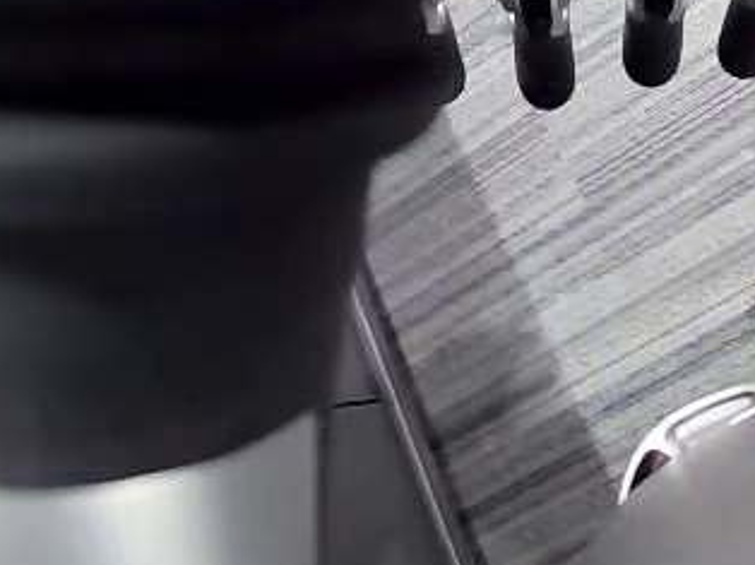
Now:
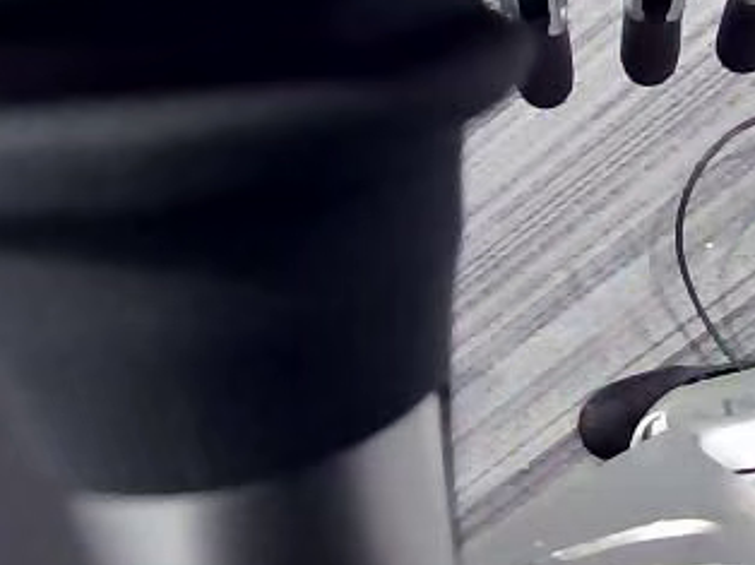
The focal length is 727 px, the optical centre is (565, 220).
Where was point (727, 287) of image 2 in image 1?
out of view
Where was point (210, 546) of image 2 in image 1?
moved
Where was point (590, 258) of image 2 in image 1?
out of view
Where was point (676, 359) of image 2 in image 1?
out of view
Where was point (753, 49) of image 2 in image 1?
on the gripper
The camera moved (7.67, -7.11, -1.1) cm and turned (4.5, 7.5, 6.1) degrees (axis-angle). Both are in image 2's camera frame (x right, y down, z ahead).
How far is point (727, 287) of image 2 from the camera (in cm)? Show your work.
Same point in image 1: out of view, so can't triangulate
Depth by eye: about 63.4 cm
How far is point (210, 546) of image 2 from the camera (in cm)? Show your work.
Same point in image 1: it moved, so can't triangulate
Depth by eye: about 8.1 cm
